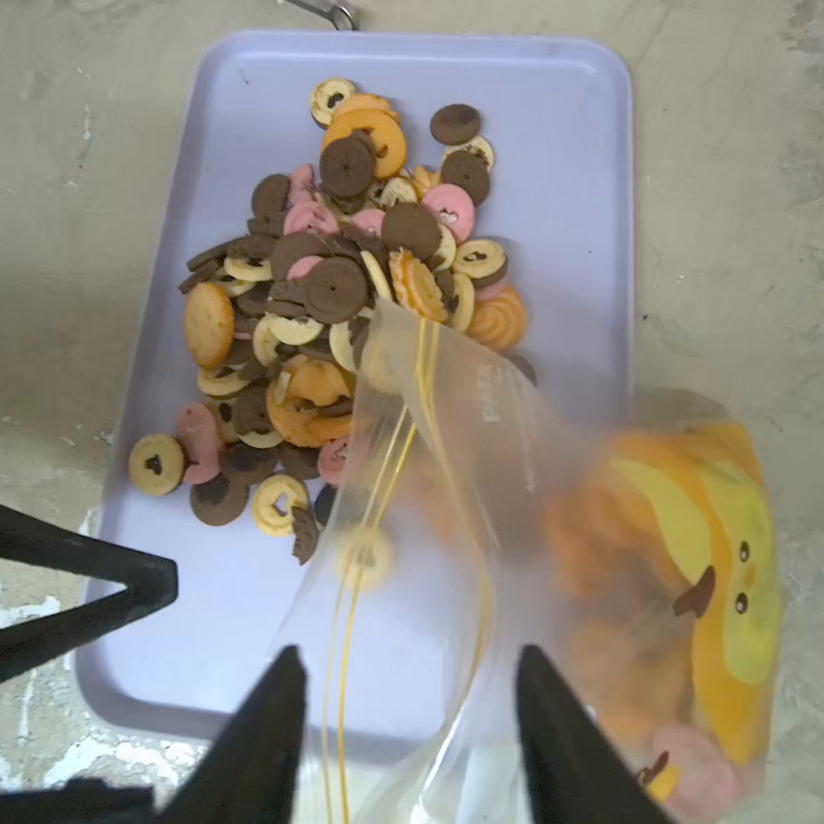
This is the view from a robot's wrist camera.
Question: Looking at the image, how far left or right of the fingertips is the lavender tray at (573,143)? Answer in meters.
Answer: right by 0.096

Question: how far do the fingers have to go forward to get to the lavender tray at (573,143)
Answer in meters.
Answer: 0.253

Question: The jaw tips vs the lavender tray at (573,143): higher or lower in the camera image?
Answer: lower

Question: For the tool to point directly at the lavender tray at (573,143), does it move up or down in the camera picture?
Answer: up

